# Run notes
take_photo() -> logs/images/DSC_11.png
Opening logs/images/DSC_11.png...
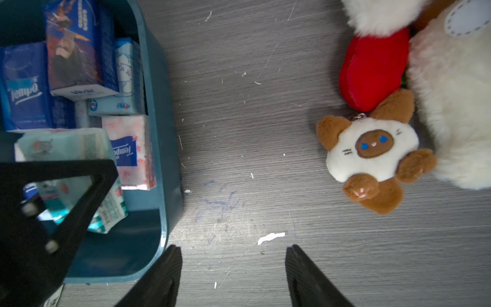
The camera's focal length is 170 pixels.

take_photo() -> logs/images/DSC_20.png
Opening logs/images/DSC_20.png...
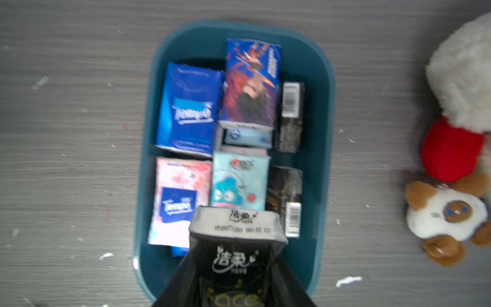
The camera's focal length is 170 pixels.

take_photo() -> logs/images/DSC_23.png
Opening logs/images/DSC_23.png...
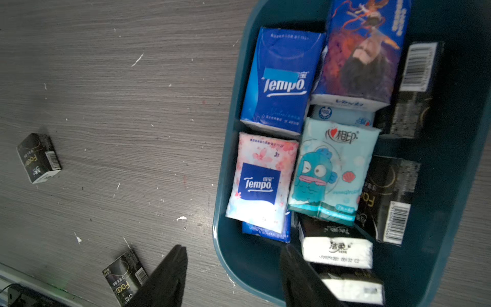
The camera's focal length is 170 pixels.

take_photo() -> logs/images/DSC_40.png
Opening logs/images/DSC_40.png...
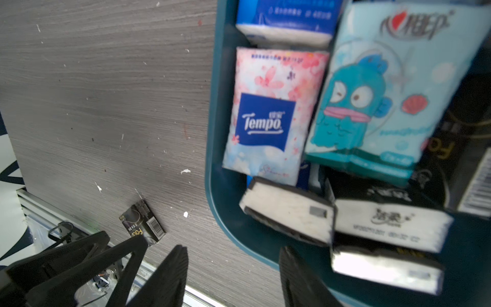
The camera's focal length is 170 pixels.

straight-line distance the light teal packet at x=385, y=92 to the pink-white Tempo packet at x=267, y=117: 5.5 centimetres.
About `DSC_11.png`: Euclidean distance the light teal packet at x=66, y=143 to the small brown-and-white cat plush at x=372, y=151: 24.7 centimetres.
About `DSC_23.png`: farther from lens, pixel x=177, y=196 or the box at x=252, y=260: Pixel x=177, y=196.
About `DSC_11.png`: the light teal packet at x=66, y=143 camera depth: 12.6 centimetres.
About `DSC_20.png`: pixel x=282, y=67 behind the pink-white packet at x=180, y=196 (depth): 2.7 centimetres.
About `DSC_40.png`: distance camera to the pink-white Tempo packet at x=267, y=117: 10.1 centimetres.
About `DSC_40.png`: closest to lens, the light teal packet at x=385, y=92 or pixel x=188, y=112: The light teal packet at x=385, y=92.
